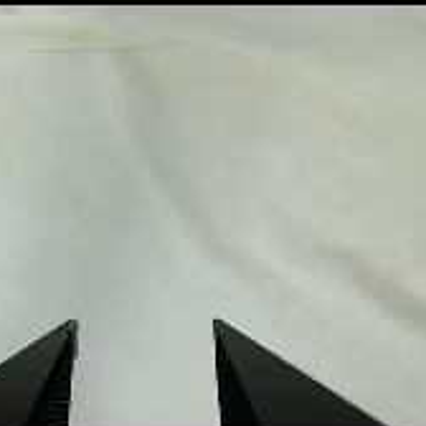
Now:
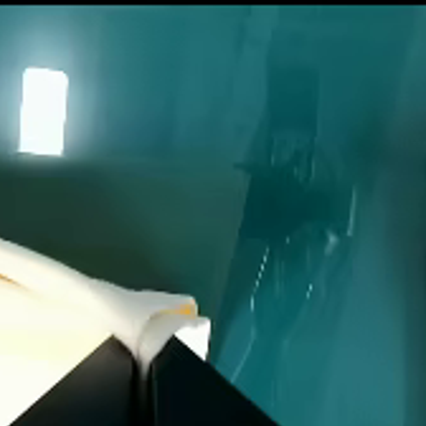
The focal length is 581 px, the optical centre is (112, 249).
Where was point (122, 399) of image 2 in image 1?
on the gripper
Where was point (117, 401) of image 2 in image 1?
on the gripper
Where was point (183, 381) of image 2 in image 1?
on the gripper
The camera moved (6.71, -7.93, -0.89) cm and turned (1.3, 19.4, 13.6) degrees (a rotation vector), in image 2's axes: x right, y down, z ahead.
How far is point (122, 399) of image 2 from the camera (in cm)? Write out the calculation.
In image 1: it moves with the camera, so can't triangulate
Depth ≈ 11.6 cm
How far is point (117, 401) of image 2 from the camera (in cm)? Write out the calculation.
In image 1: it moves with the camera, so can't triangulate
Depth ≈ 11.5 cm
